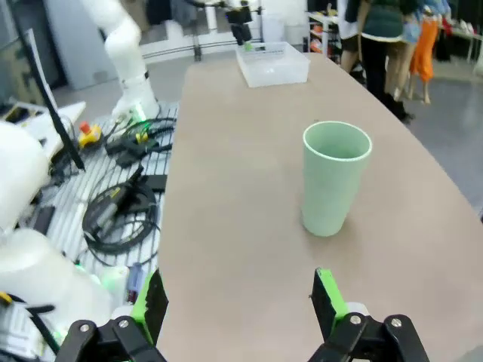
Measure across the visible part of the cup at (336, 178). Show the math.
Actual size ≈ 7.4 cm
Edge pixels: (303, 178), (360, 179)
Size in the image = √((360 - 303)² + (179 - 178)²) = 57 px
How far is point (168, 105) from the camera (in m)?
1.067
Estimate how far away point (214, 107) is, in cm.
74.5
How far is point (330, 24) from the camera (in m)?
2.589
